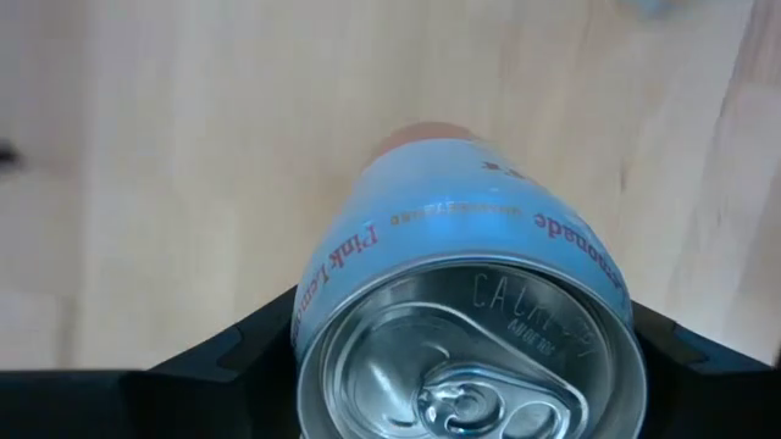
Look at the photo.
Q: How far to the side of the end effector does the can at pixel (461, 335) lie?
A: right 0.2 centimeters
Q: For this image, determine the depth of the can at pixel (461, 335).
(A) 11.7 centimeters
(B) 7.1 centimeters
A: (B) 7.1 centimeters
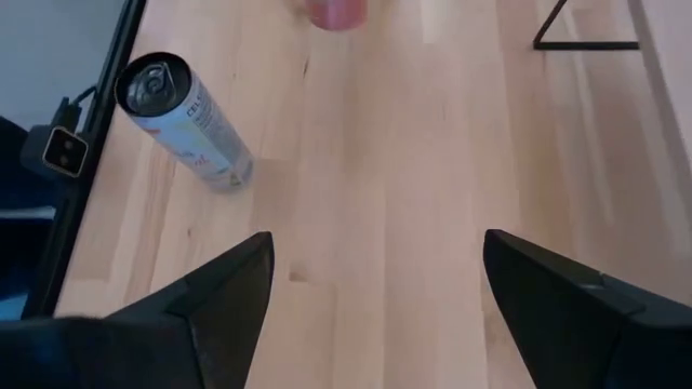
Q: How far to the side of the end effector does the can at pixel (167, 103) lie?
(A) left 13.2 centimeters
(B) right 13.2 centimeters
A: (A) left 13.2 centimeters
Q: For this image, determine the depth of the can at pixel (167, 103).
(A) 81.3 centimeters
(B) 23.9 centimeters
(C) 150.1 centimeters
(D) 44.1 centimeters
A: (B) 23.9 centimeters
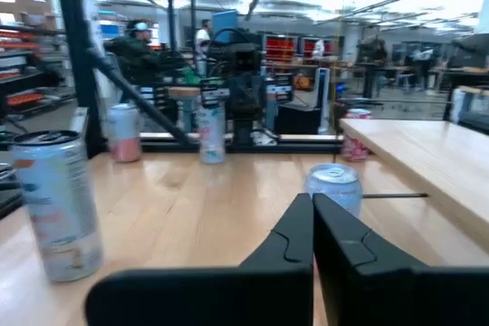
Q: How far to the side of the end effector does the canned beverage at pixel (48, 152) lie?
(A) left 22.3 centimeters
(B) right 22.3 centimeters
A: (A) left 22.3 centimeters
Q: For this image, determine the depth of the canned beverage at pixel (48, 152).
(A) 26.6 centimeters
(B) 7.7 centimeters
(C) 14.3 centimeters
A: (A) 26.6 centimeters
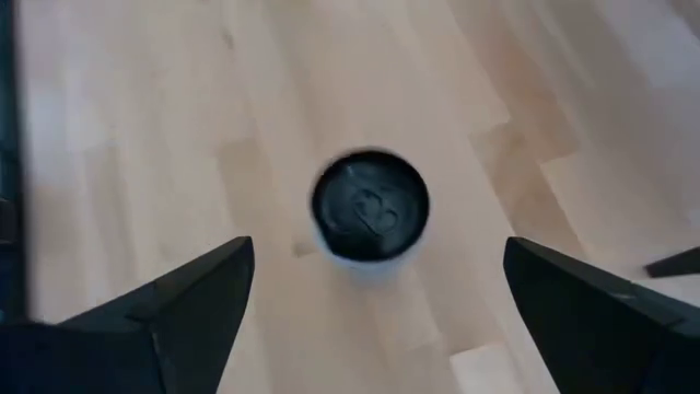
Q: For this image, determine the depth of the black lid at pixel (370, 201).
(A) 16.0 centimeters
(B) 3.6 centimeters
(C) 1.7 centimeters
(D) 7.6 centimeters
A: (A) 16.0 centimeters
